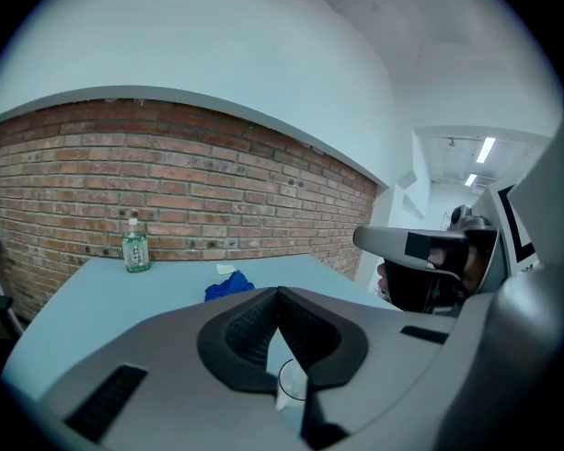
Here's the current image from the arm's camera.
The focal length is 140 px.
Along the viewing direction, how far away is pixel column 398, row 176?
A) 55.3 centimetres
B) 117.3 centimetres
B
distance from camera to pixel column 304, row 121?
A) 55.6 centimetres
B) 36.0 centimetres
A
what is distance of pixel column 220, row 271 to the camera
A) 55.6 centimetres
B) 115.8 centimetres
A
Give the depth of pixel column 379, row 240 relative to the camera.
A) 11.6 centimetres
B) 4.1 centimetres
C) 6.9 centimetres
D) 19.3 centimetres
A
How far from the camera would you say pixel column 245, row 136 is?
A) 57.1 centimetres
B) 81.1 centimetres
A
